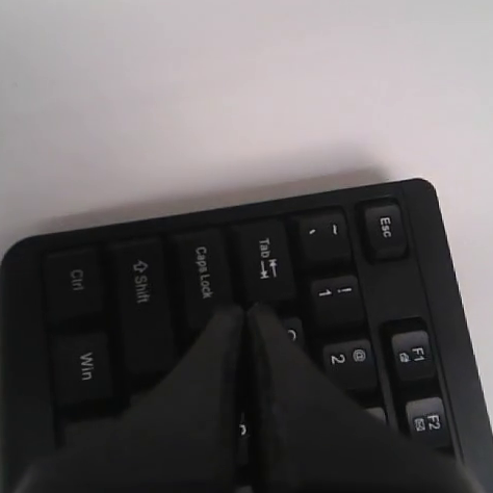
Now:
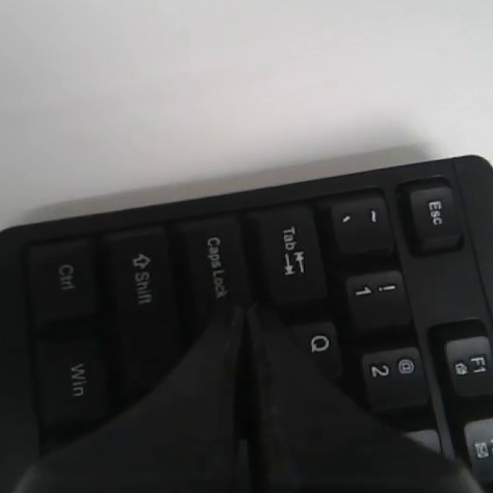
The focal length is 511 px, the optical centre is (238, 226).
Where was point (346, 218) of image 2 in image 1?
[312, 231]
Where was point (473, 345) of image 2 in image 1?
[414, 338]
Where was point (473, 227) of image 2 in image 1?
[417, 239]
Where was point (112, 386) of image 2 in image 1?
[115, 371]
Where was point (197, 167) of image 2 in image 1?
[187, 186]
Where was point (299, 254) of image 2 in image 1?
[272, 261]
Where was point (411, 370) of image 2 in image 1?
[363, 358]
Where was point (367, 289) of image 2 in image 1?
[328, 291]
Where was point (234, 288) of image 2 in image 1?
[218, 290]
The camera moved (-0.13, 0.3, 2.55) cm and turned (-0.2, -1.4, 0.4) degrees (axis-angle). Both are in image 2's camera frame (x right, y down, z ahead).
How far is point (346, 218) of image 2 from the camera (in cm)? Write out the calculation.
In image 1: (312, 231)
Lens distortion: small
Without the rotation = (312, 231) rotated by (0.2, 1.4, -0.4) degrees = (325, 229)
Shift in x = 325 - 346 = -21 px
Pixels from centre = 325 - 238 = 87 px
Depth = (focal length * move right - pixels from centre * move ahead) / shift = (511 * (-0.13) - 87 * 2.55) / (-21) = (-66.43 - 221.85) / (-21) = -288.28 / (-21) = 13.7 cm
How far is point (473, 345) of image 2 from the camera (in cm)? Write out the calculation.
In image 1: (414, 338)
Lens distortion: small
Without the rotation = (414, 338) rotated by (0.2, 1.4, -0.4) degrees = (429, 336)
Shift in x = 429 - 473 = -44 px
Pixels from centre = 429 - 238 = 191 px
Depth = (focal length * move right - pixels from centre * move ahead) / shift = (511 * (-0.13) - 191 * 2.55) / (-44) = (-66.43 - 487.05) / (-44) = -553.48 / (-44) = 12.6 cm
